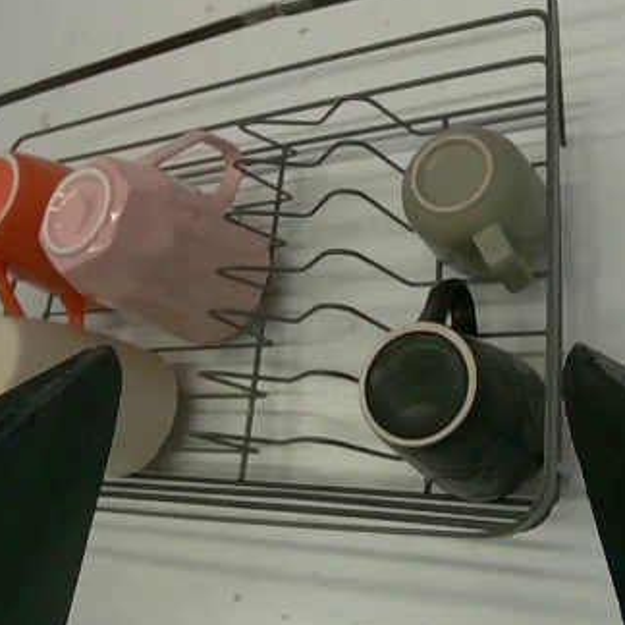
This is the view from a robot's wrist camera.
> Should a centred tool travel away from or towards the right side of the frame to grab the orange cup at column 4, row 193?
Away from
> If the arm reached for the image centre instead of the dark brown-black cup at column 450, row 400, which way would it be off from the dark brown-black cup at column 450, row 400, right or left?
Left
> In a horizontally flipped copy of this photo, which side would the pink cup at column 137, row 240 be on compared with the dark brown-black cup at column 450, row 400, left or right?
Right
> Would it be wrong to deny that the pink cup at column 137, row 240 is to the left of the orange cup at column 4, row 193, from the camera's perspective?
No
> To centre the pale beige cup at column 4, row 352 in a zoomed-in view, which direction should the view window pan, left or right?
Left
